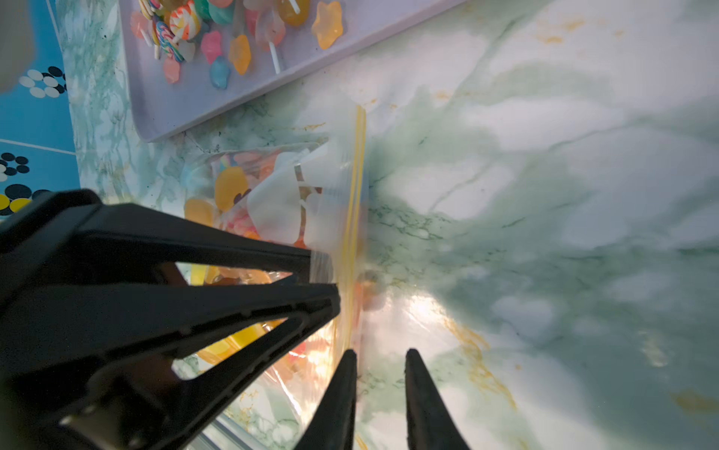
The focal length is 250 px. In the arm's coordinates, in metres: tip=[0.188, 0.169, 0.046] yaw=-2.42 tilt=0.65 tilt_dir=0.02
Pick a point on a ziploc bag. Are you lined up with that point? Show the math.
Ziploc bag: pixel (283, 194)
Where the gripper would land if it went straight down: (413, 321)
Error right in the image ≈ -0.063 m
Error up in the image ≈ 0.060 m
Image right, in the arm's axes = (cos(yaw), sin(yaw)) = (cos(-2.42), sin(-2.42)) = (-0.751, -0.661)
Image up, in the arm's axes = (-sin(yaw), cos(yaw)) = (0.661, -0.751)
Move = error right * image right + error up * image up = -0.063 * (-0.751, -0.661) + 0.060 * (0.661, -0.751) = (0.087, -0.003) m
Goal = tip + move = (0.188, 0.169) + (0.087, -0.003) = (0.275, 0.166) m
Length of the move = sqrt(0.087^2 + (-0.003)^2) = 0.087 m
Lined up (within 0.02 m)? 0.087 >= 0.02, so no
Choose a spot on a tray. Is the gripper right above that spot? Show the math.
Tray: pixel (168, 107)
Where the gripper would land if it went straight down: (413, 321)
Error right in the image ≈ -0.253 m
Error up in the image ≈ 0.143 m
Image right, in the arm's axes = (cos(yaw), sin(yaw)) = (cos(-2.42), sin(-2.42)) = (-0.751, -0.661)
Image up, in the arm's axes = (-sin(yaw), cos(yaw)) = (0.661, -0.751)
Move = error right * image right + error up * image up = -0.253 * (-0.751, -0.661) + 0.143 * (0.661, -0.751) = (0.285, 0.060) m
Goal = tip + move = (0.188, 0.169) + (0.285, 0.060) = (0.473, 0.229) m
Length of the move = sqrt(0.285^2 + 0.060^2) = 0.291 m
Lined up (within 0.02 m)? 0.291 >= 0.02, so no
